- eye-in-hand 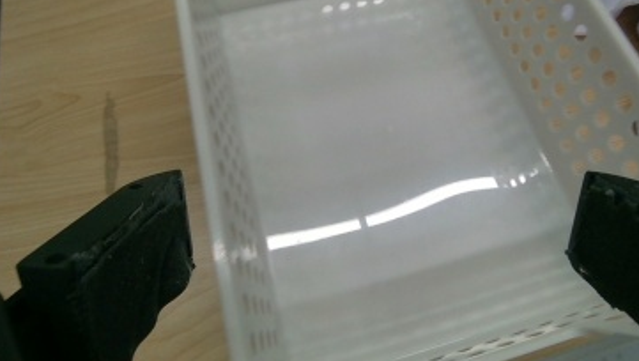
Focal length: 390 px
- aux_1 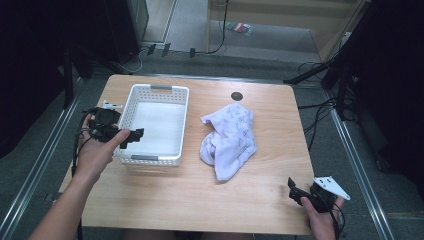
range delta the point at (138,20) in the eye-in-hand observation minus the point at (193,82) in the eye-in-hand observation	12 cm
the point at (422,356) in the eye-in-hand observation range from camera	20 cm
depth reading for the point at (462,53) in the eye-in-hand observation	28 cm
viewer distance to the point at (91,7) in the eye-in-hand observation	30 cm
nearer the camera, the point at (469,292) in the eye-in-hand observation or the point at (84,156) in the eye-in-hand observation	the point at (469,292) in the eye-in-hand observation
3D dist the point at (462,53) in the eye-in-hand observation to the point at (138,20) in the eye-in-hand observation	25 cm
